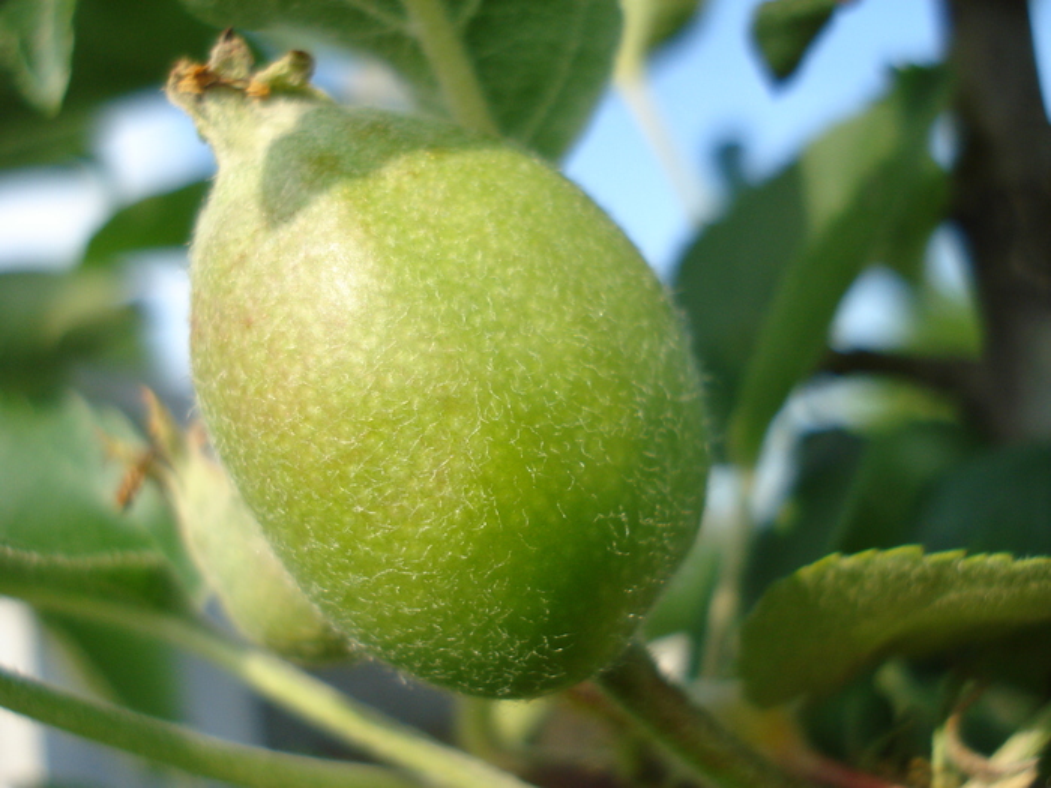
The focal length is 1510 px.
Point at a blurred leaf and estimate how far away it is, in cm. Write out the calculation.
Location: (837, 240)
Endpoints: (731, 454), (924, 69)
Span in the image = √((924 - 731)² + (454 - 69)²) = 431 px
Physical span ≈ 4.5 cm
Distance = focal length × physical span / span in the image = 1510 × 4.5 / 431 = 15.8 cm
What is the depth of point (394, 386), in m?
0.109
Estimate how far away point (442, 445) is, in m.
0.110
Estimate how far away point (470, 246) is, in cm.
11.3
